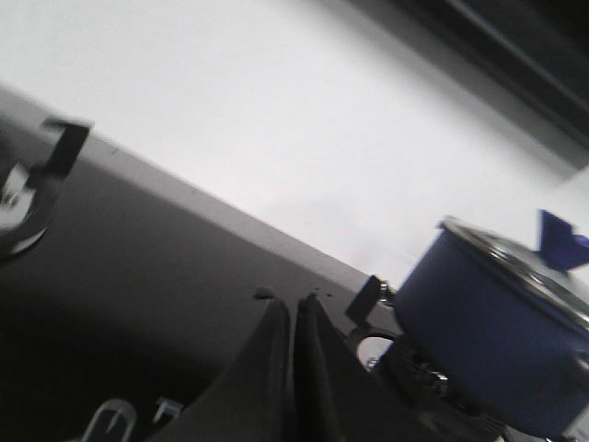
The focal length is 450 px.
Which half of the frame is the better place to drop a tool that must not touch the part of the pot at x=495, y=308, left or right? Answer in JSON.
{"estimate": "left"}
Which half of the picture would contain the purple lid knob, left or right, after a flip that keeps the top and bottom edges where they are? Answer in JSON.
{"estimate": "left"}
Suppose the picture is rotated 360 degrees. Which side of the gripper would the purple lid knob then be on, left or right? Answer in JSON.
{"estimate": "right"}
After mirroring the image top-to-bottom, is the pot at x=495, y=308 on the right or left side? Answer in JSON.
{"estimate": "right"}
